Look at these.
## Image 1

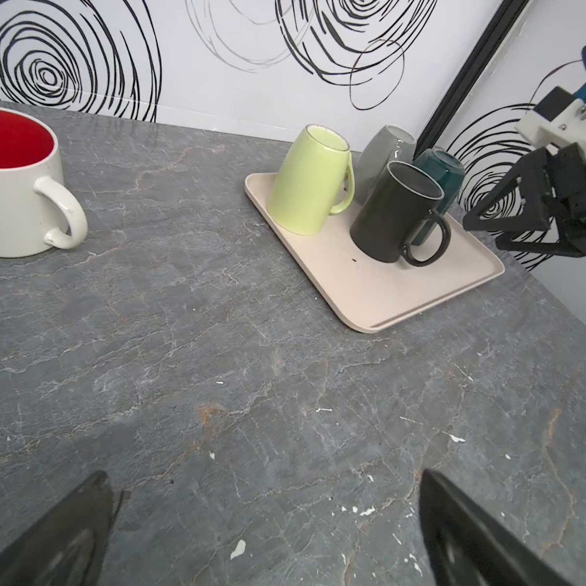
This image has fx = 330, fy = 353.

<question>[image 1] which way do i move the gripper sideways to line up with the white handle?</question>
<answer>Left</answer>
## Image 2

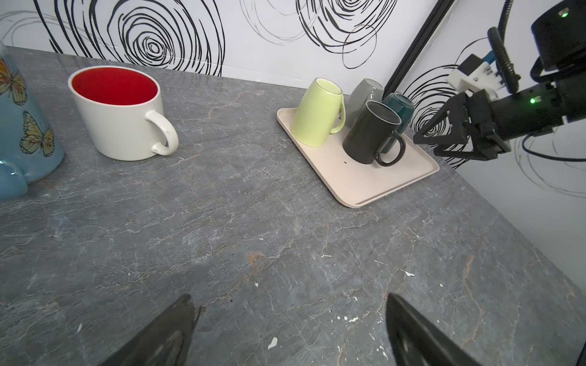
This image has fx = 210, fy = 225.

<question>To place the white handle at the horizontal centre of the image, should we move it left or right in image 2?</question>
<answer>Right</answer>
